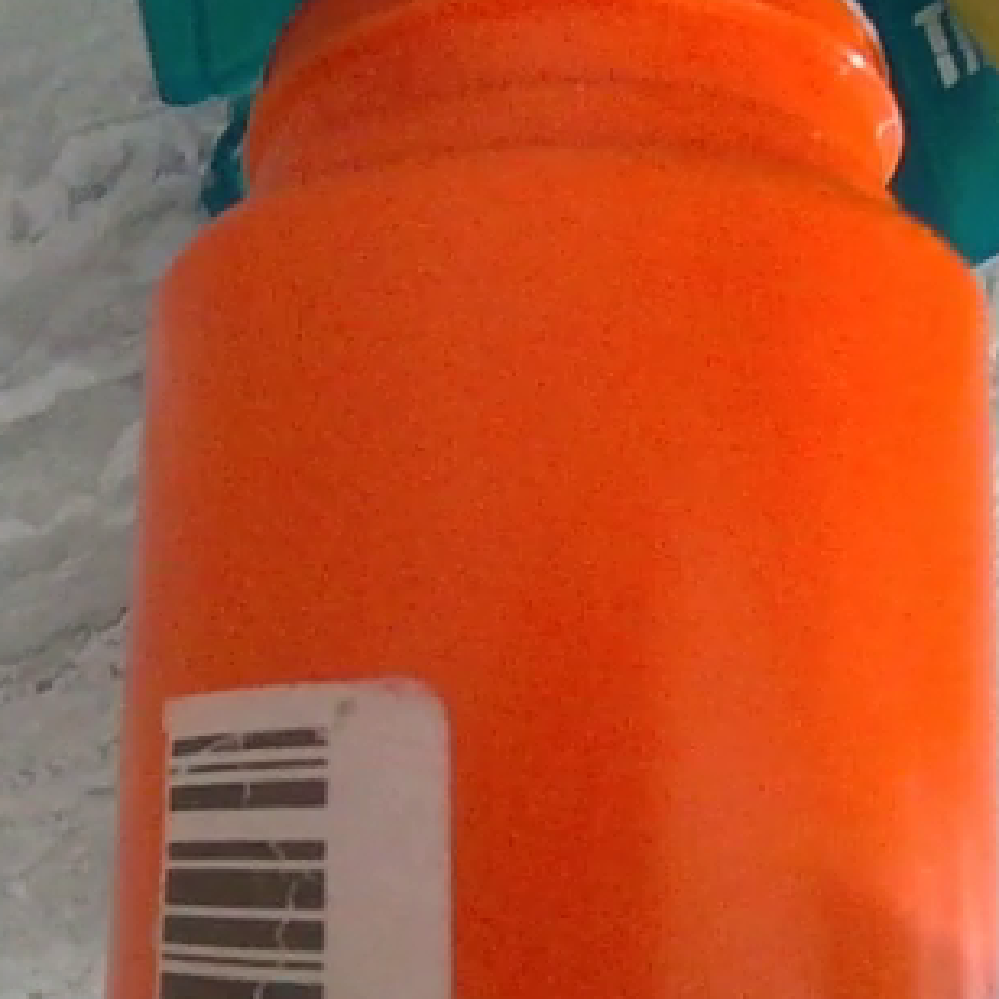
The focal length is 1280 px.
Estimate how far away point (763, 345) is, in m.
0.06
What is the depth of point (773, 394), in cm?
6.0
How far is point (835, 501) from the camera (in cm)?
6.1
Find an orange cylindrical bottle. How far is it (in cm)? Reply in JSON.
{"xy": [575, 679], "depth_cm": 5.6}
